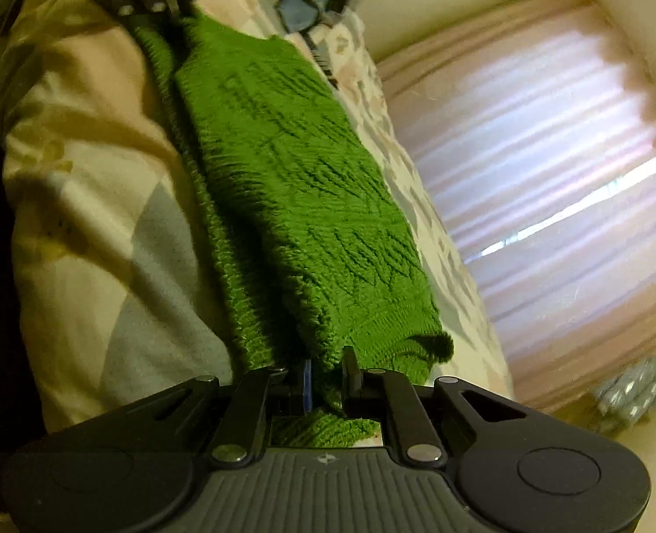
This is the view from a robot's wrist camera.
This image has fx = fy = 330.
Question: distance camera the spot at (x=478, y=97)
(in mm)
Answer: I'd say 1715 mm.

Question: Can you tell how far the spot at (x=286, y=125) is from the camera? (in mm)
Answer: I'd estimate 231 mm.

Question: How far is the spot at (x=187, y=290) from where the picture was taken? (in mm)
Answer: 123 mm, roughly.

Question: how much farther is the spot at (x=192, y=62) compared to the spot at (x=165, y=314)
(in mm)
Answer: The spot at (x=192, y=62) sits 57 mm further back.

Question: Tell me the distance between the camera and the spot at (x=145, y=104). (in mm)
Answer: I'd estimate 139 mm.

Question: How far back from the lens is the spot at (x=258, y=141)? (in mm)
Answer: Roughly 183 mm.

